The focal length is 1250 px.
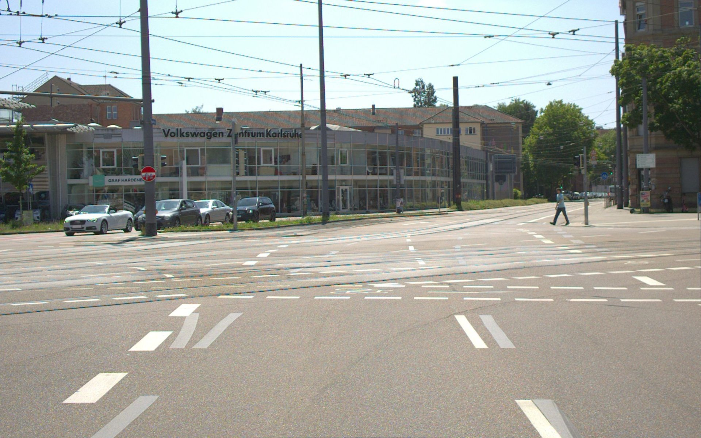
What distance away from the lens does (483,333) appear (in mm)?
13532

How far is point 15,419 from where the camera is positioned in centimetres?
886

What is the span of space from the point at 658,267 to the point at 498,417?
14367 mm

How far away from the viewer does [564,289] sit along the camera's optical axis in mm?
18567

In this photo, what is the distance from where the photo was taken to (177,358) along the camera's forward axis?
11676 millimetres

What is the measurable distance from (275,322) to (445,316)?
212 cm

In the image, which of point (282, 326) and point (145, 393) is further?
point (282, 326)

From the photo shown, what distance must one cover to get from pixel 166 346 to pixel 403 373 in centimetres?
289

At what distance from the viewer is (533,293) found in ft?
59.1

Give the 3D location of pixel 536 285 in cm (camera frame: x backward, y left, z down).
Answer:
(-1912, -288, 108)

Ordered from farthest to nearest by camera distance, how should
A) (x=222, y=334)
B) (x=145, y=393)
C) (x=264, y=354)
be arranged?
(x=222, y=334) → (x=264, y=354) → (x=145, y=393)

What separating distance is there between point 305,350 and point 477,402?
3.18 meters

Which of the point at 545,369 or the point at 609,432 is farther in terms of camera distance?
the point at 545,369

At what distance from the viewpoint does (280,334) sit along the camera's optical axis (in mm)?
13409

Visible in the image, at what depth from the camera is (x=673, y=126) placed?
3026 inches

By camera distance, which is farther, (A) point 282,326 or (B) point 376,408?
(A) point 282,326

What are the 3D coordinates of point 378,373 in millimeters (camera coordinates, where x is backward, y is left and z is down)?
(-10913, -264, 1376)

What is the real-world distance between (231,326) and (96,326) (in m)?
1.54

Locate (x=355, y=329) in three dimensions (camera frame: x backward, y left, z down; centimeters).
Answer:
(-1387, -8, 127)

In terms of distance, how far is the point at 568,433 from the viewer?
821 centimetres

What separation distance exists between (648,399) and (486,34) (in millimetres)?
26050

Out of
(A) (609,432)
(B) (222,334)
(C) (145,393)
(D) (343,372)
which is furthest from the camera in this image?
(B) (222,334)

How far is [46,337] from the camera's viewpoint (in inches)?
523
